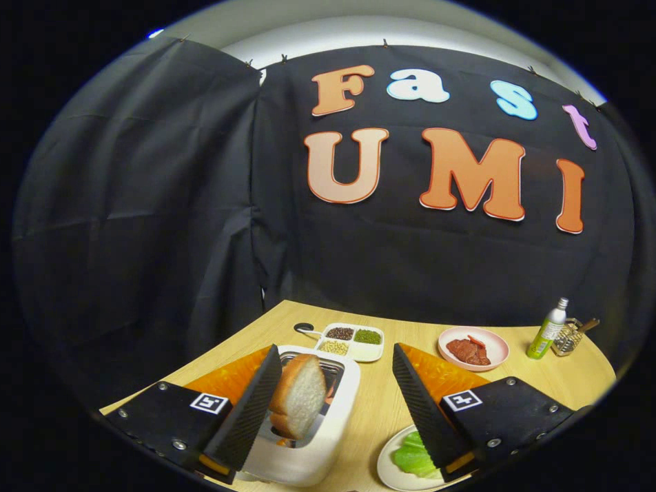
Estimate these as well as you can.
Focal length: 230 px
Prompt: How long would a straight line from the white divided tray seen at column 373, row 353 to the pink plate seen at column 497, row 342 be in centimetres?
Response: 35.3

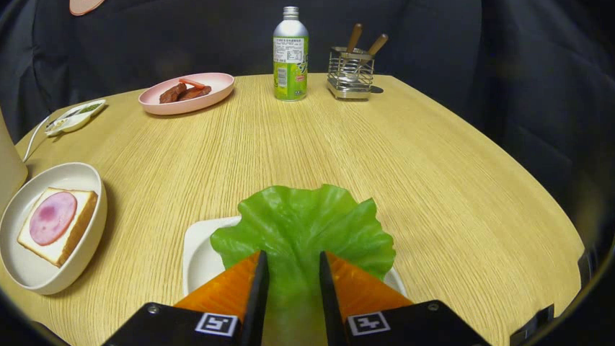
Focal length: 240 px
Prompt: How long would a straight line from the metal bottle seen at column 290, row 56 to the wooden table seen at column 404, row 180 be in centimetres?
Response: 29.1

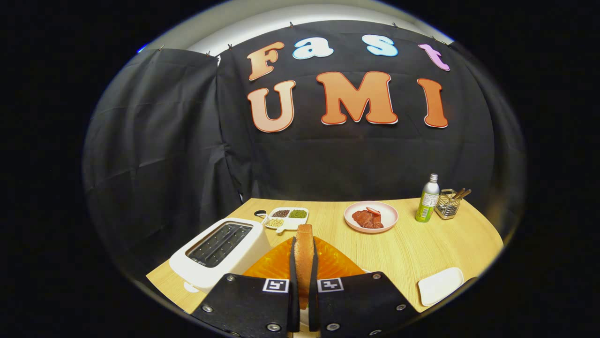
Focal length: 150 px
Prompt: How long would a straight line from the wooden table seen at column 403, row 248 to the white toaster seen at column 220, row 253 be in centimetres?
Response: 45.1

